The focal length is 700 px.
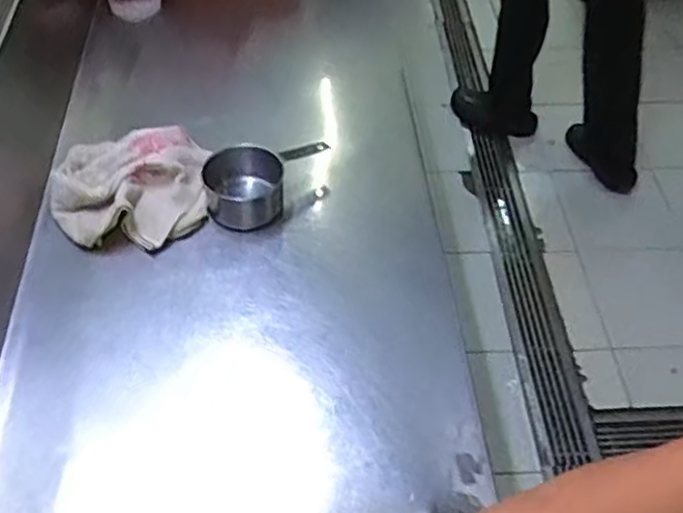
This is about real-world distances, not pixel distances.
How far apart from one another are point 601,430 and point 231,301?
1.10 m

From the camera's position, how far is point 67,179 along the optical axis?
0.71 m

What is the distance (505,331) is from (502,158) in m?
0.49

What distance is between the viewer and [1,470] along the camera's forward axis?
552 mm

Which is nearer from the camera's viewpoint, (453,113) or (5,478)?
(5,478)

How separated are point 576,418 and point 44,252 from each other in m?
1.18

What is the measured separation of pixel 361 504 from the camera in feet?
1.82

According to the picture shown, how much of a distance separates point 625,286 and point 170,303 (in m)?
1.27

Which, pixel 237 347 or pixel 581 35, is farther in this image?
pixel 581 35

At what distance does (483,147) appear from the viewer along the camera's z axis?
6.084ft

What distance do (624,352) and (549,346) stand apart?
0.532ft

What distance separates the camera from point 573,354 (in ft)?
5.17

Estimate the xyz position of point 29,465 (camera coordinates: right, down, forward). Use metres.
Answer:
(-0.250, 0.167, 0.564)

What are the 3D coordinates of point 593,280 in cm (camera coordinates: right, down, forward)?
(59.2, 5.6, 164.9)

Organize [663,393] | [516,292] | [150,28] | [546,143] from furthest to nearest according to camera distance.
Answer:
[546,143] → [516,292] → [663,393] → [150,28]

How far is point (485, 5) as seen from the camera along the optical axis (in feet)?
6.87

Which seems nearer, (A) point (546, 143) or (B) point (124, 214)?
(B) point (124, 214)

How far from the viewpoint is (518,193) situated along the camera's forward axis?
179.6 centimetres

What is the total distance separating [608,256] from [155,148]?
49.50 inches

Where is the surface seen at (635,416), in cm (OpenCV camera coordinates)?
(62.6, 34.1, 149.7)

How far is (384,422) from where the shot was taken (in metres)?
0.60

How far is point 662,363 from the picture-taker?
4.989 feet

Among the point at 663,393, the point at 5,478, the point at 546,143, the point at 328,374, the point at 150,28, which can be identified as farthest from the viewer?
the point at 546,143
